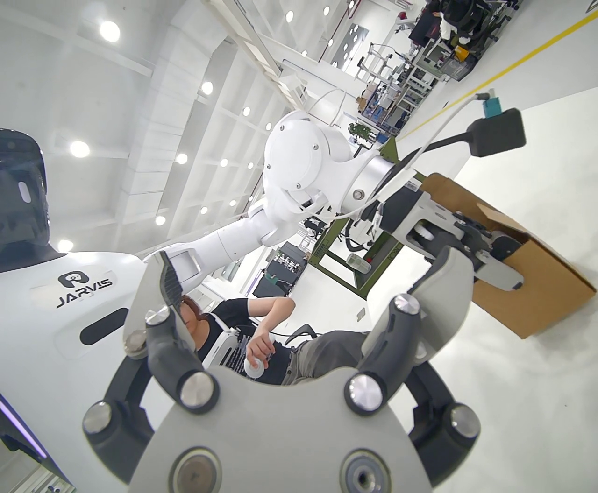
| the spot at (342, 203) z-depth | 24 cm. |
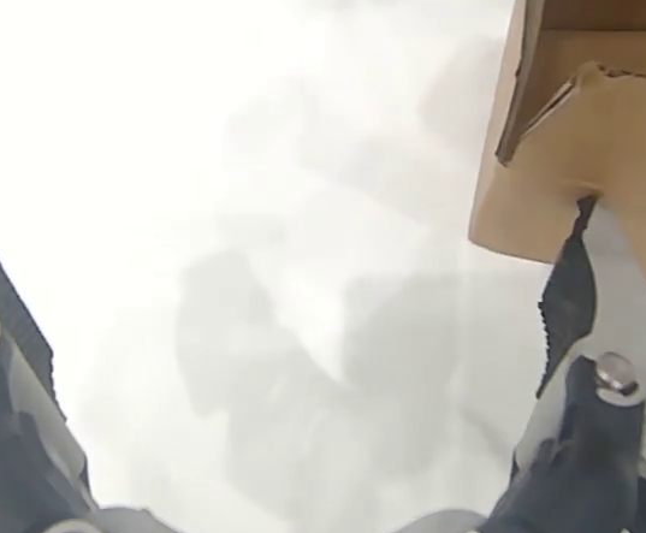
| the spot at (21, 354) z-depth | 8 cm. |
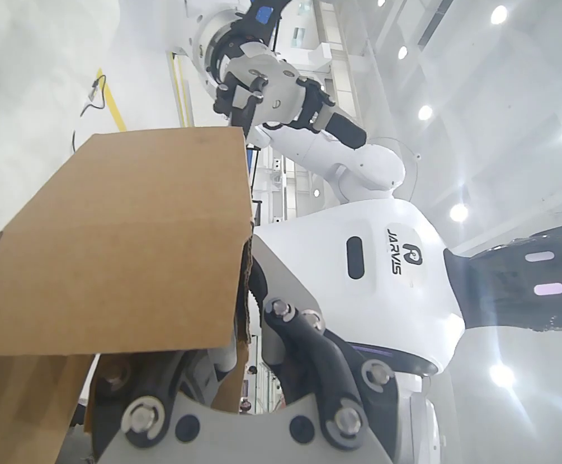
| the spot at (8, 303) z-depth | 6 cm. |
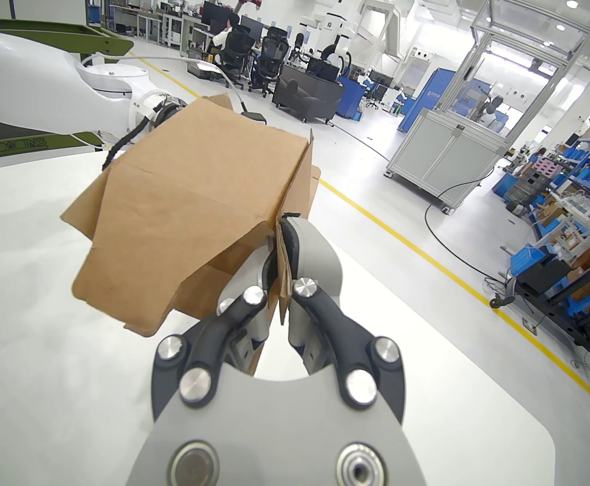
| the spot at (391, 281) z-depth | 140 cm. |
